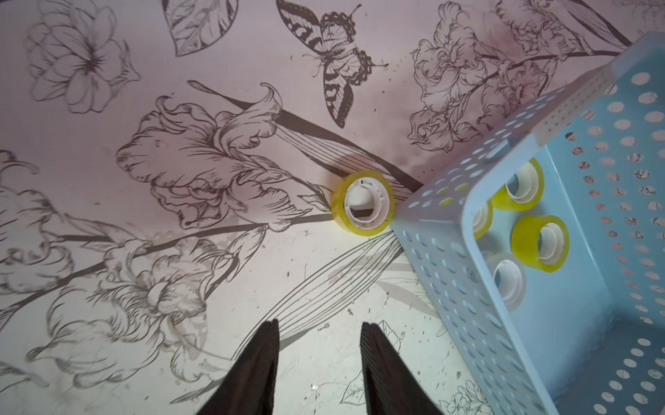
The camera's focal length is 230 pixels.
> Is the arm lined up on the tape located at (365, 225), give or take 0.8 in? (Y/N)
N
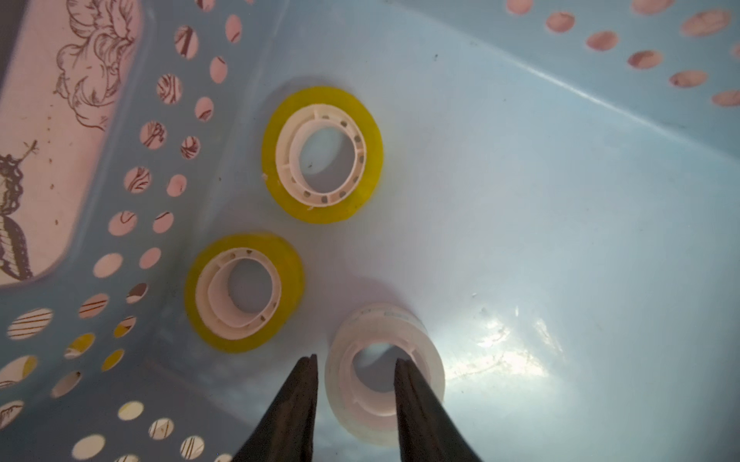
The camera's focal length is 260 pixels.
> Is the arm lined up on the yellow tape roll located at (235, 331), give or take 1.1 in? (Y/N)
N
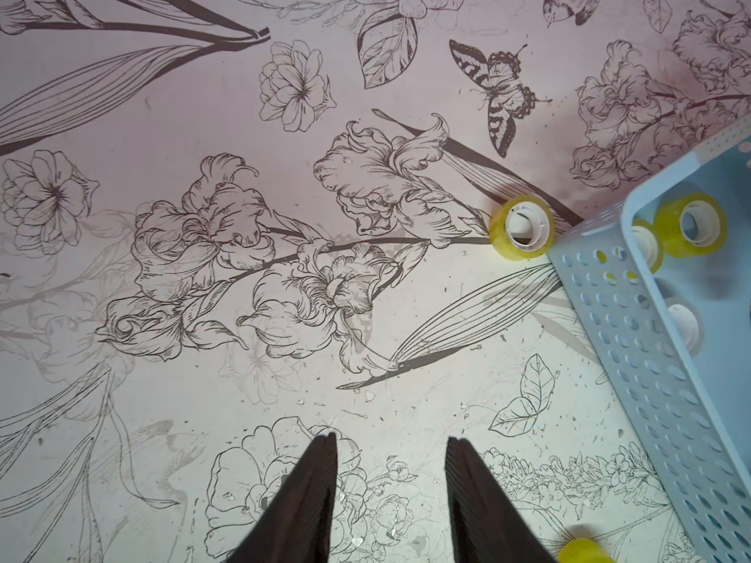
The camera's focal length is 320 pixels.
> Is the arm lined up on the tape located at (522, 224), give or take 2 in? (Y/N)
N
